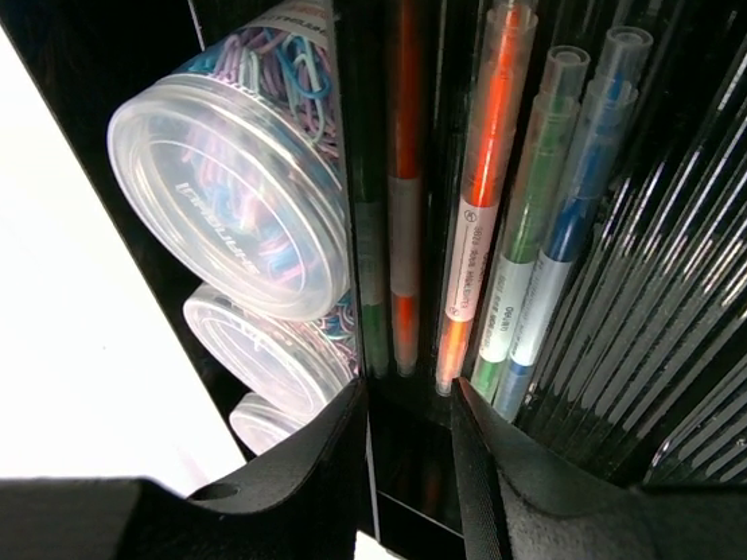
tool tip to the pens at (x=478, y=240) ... 43 millimeters.
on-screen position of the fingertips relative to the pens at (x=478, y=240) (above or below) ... Below.
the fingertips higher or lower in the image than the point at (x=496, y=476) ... Higher.
